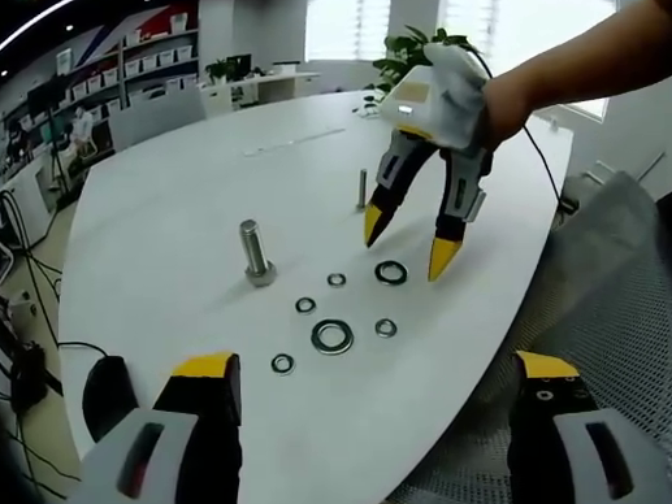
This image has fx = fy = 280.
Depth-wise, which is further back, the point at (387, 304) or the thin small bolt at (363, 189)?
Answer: The thin small bolt at (363, 189).
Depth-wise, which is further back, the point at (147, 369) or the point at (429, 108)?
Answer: The point at (147, 369).
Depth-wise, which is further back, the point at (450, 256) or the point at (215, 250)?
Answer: The point at (215, 250).
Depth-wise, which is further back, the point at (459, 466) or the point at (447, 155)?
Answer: The point at (447, 155).
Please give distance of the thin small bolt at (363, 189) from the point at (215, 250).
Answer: Around 21.3 centimetres.
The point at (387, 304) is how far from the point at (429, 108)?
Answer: Around 18.0 centimetres.
